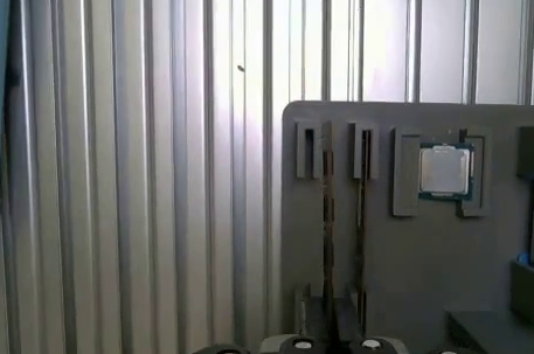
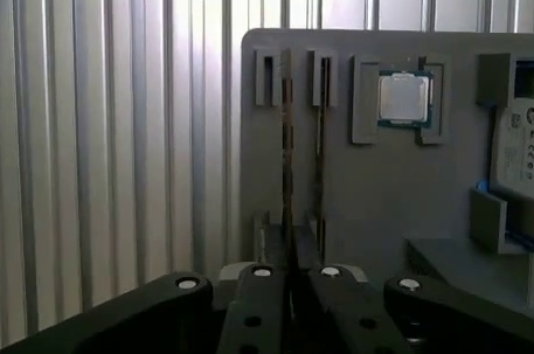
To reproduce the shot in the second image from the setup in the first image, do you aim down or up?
down
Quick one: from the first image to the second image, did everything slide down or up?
up
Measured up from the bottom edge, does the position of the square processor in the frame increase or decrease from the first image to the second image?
increase
